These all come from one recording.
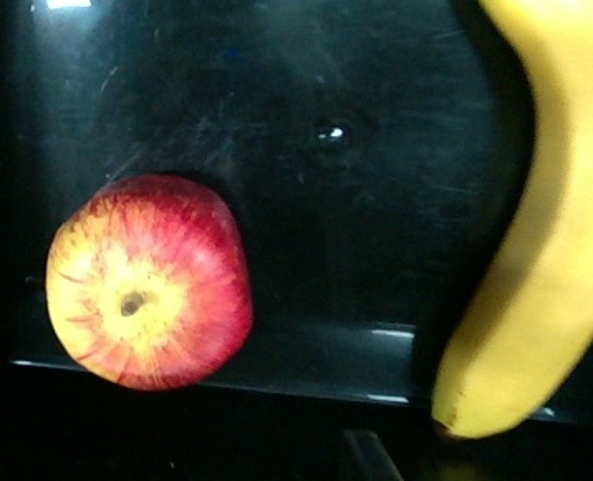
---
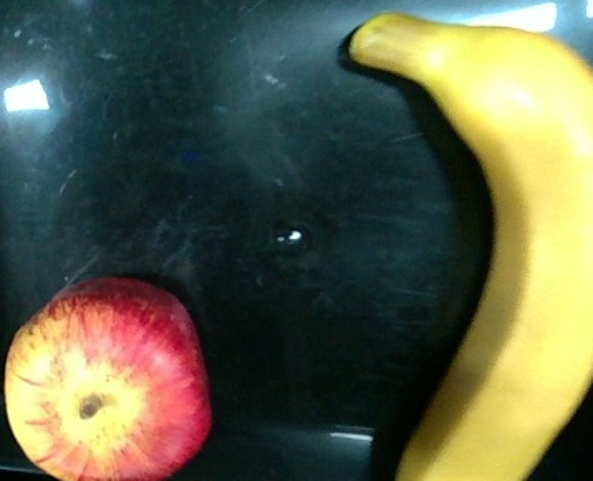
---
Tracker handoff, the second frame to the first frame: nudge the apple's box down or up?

up

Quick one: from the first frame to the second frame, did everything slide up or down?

down

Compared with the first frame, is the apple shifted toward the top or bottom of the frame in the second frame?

bottom

